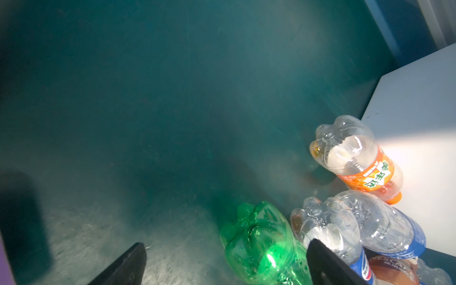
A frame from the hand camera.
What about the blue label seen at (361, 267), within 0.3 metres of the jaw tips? yep
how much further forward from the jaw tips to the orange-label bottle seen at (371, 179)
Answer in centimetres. 8.7 centimetres
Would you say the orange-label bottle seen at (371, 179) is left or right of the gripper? right
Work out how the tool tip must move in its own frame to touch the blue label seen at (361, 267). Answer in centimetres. right 13.3 centimetres / down 7.6 centimetres / forward 2.7 centimetres
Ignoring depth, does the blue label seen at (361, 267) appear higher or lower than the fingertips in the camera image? lower
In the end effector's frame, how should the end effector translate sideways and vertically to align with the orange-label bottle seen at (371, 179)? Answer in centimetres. right 17.0 centimetres / down 2.2 centimetres
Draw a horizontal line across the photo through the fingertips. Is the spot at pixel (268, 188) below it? nope
